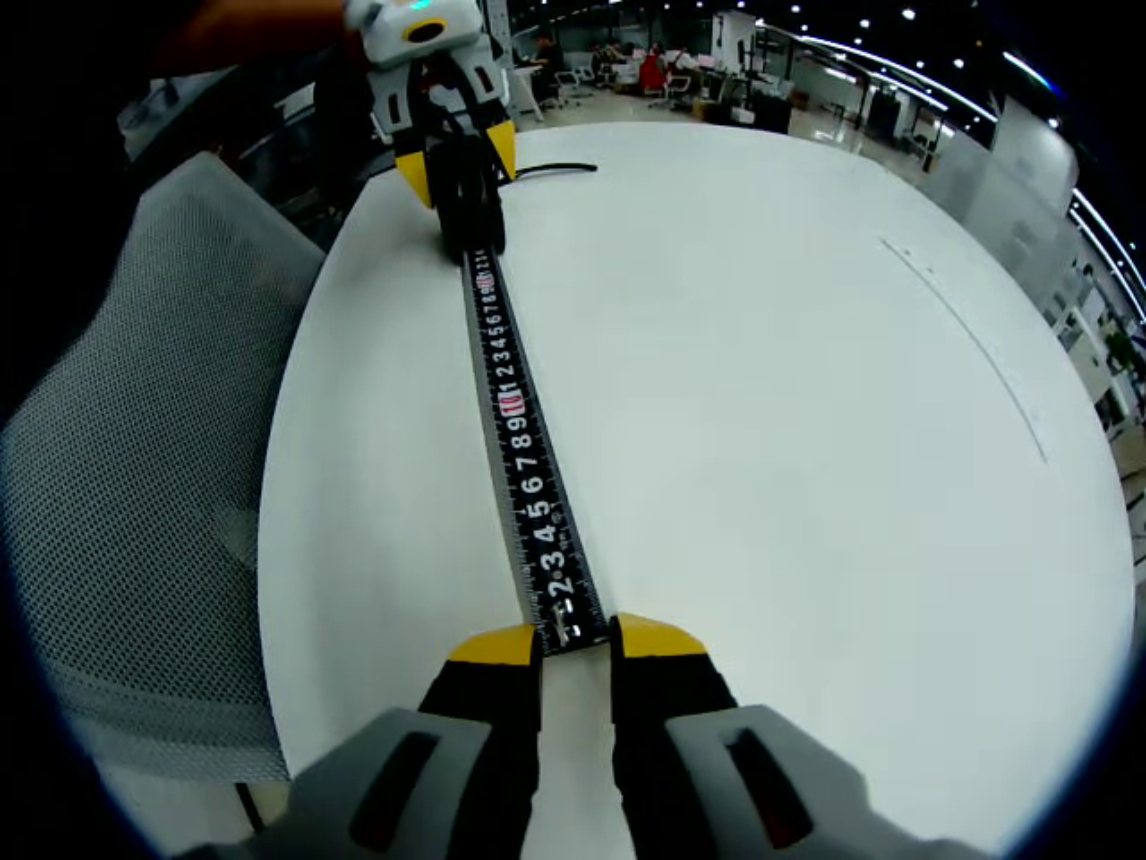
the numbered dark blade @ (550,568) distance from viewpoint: 0.13 meters
